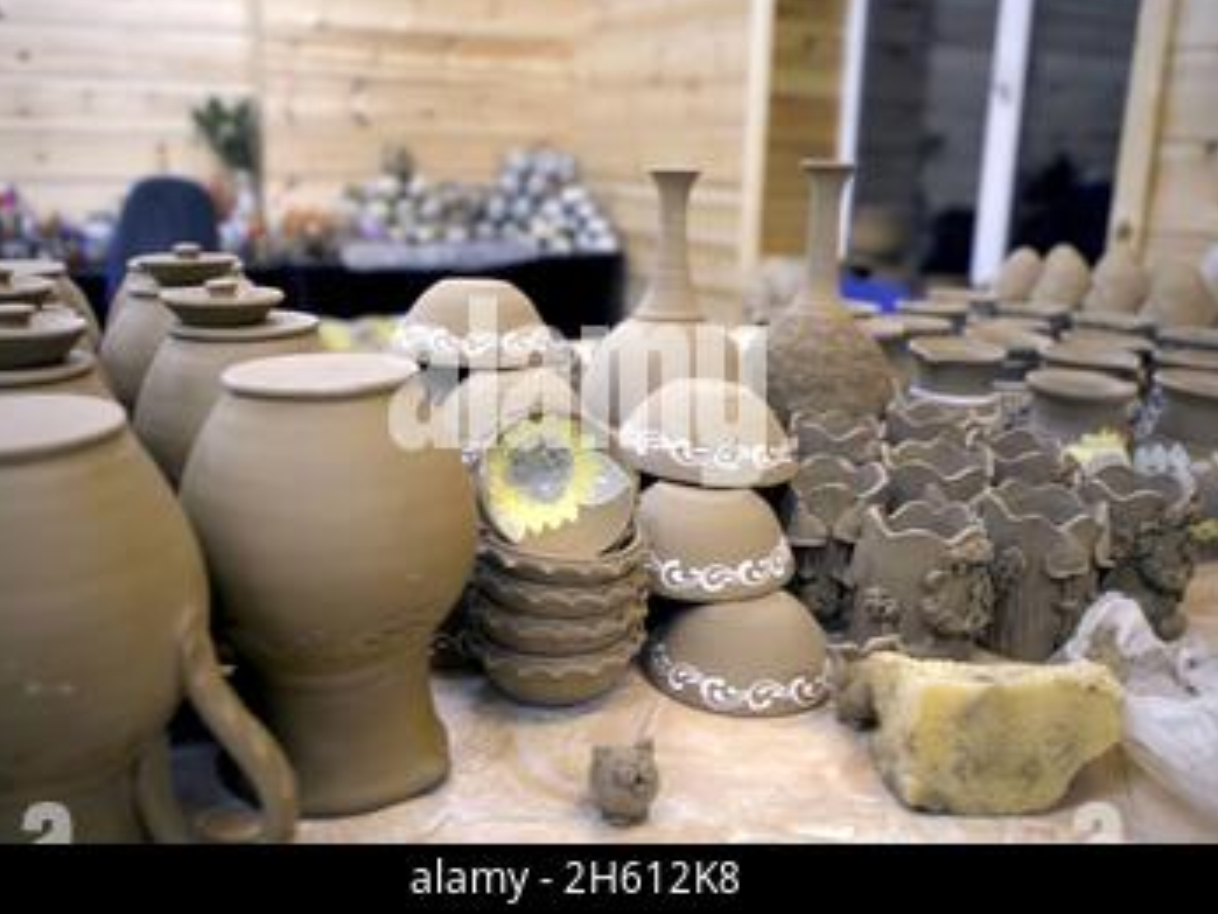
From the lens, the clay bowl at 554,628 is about 1045 mm away.
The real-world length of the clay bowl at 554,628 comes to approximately 125 mm.
